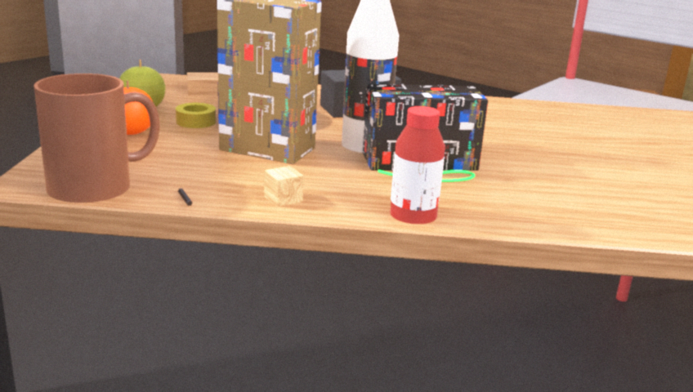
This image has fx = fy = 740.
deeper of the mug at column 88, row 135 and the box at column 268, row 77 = the box
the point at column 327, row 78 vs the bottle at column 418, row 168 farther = the point at column 327, row 78
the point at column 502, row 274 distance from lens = 2057 mm
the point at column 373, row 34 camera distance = 844 mm
